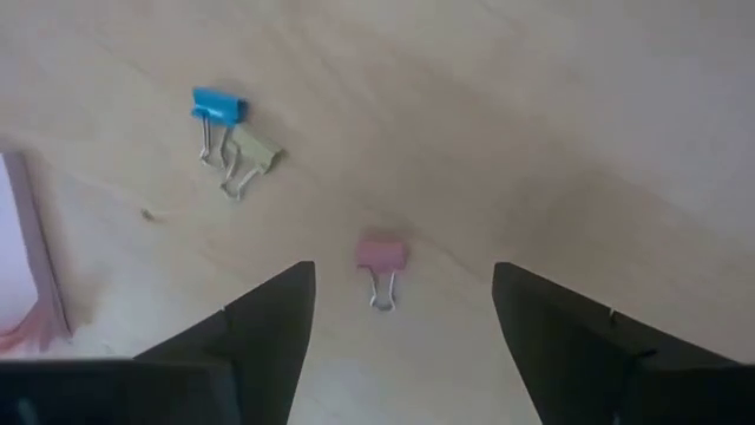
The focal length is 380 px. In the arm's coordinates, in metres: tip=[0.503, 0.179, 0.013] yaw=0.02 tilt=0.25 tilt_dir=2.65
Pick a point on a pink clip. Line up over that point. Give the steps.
Pink clip: pixel (380, 256)
Going straight down, the gripper lands at: (418, 260)
Error right in the image ≈ -0.012 m
Error up in the image ≈ 0.001 m
Image right, in the arm's axes = (cos(yaw), sin(yaw)) = (cos(0.02), sin(0.02)) = (1.000, 0.020)
Image up, in the arm's axes = (-sin(yaw), cos(yaw)) = (-0.020, 1.000)
Move = error right × image right + error up × image up = -0.012 × (1.000, 0.020) + 0.001 × (-0.020, 1.000) = (-0.012, 0.001) m
Goal = tip + move = (0.503, 0.179) + (-0.012, 0.001) = (0.491, 0.180) m
Distance to move = √((-0.012)² + 0.001²) = 0.012 m
Lined up already (within 0.02 m)? 0.012 < 0.02, so yes
